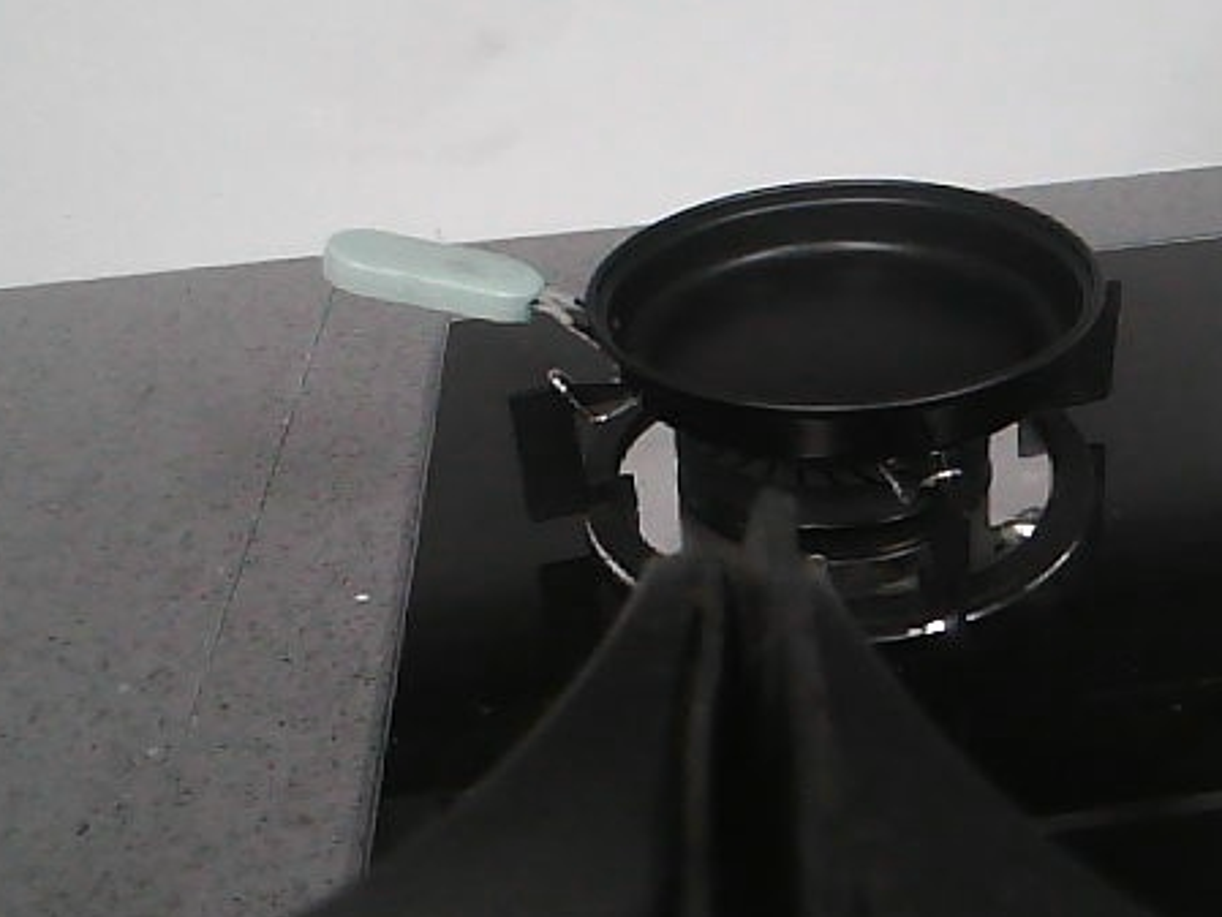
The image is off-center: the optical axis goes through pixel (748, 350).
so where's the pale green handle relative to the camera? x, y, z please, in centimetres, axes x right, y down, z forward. -9.2, -2.2, 39.7
